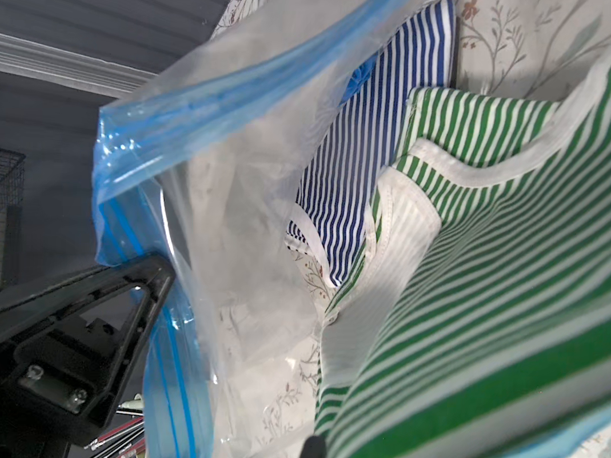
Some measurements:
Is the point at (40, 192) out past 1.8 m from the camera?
no
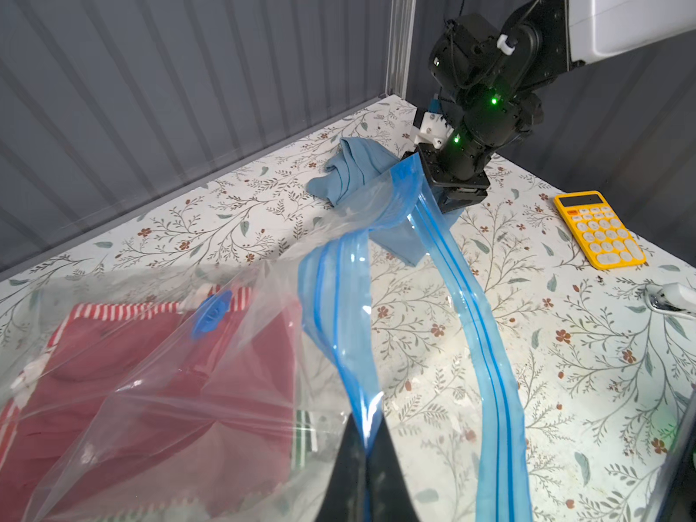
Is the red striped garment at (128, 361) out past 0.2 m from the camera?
yes
